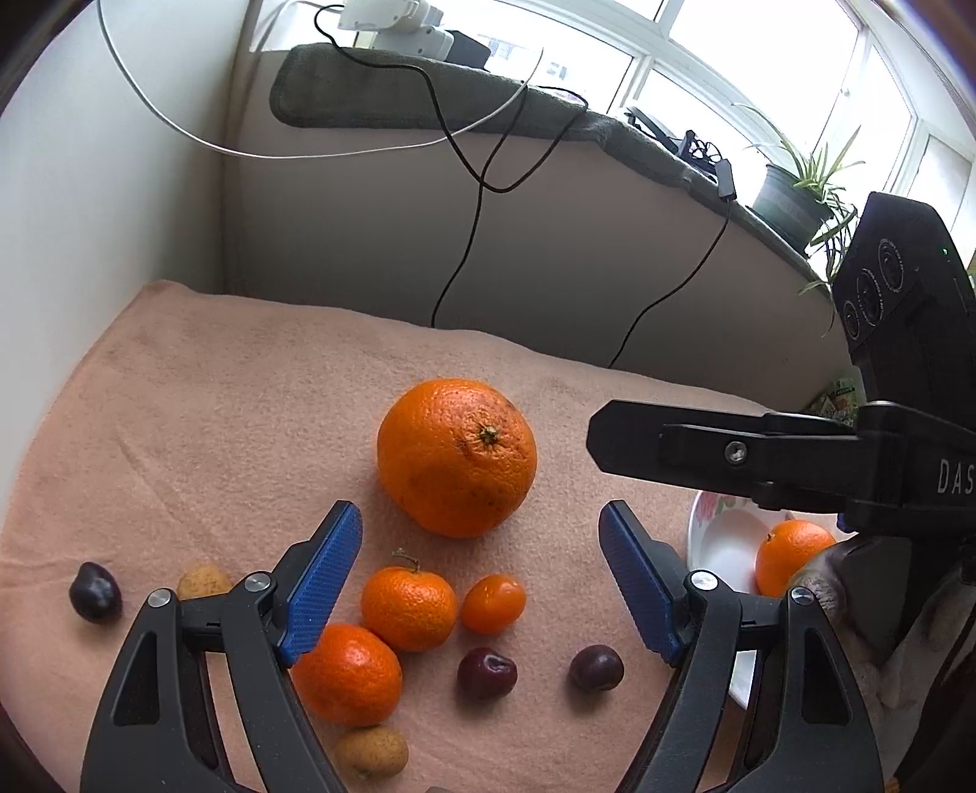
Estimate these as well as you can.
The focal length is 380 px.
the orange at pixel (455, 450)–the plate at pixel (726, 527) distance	20.7 centimetres
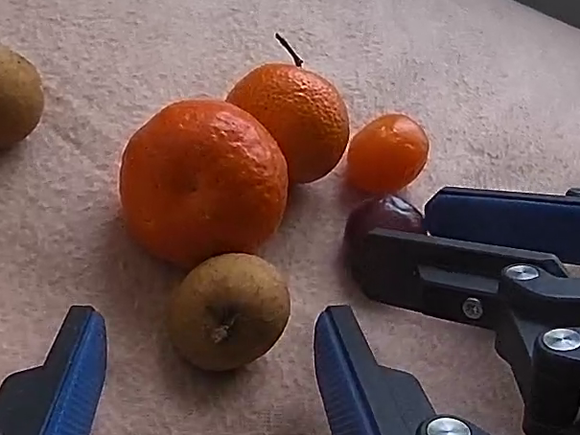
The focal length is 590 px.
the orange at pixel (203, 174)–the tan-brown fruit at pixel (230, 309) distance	3.0 centimetres
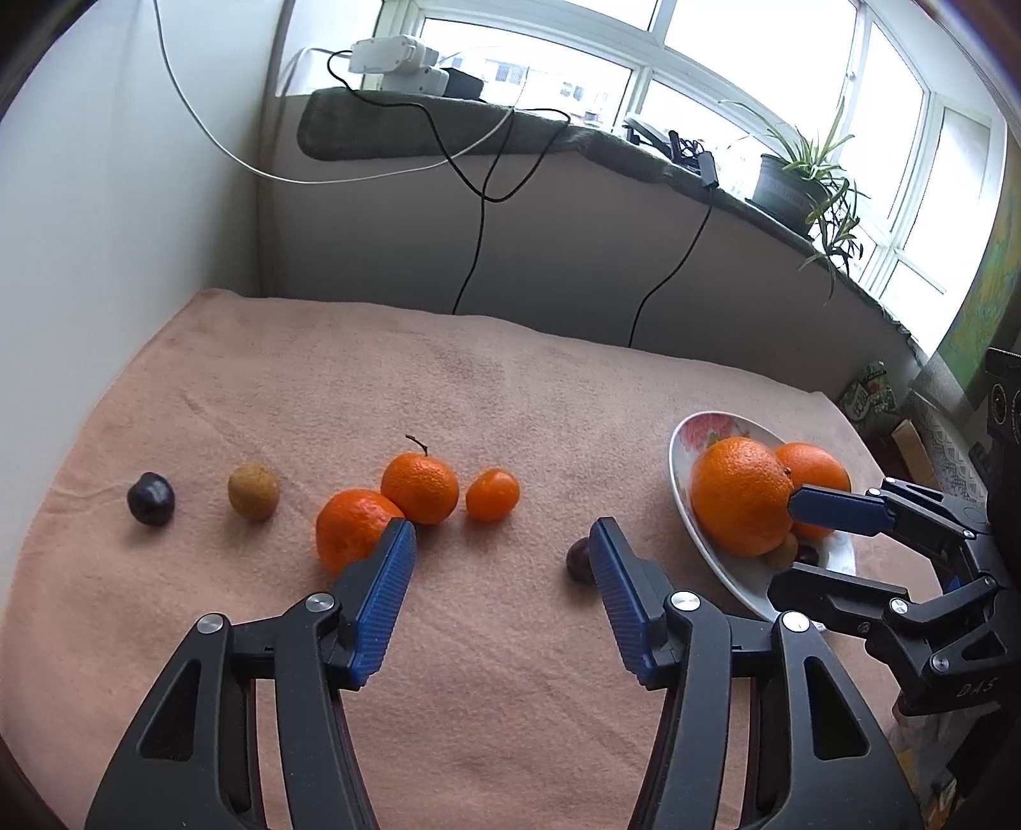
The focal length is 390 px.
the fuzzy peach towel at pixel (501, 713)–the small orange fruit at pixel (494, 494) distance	10.3 centimetres
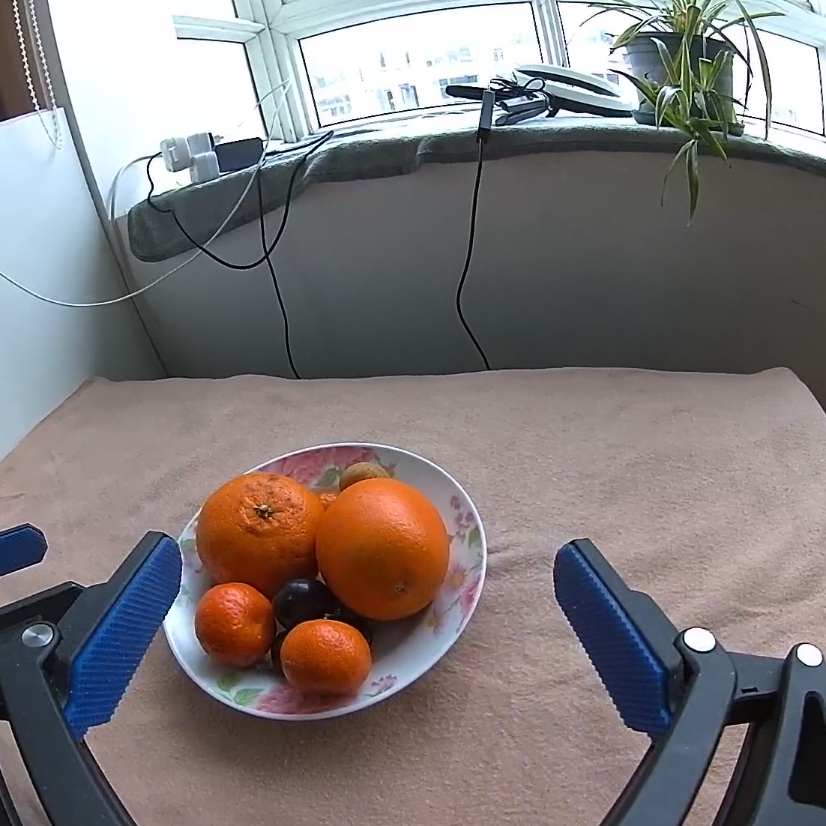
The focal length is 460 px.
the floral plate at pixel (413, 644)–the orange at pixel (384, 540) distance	5.4 centimetres
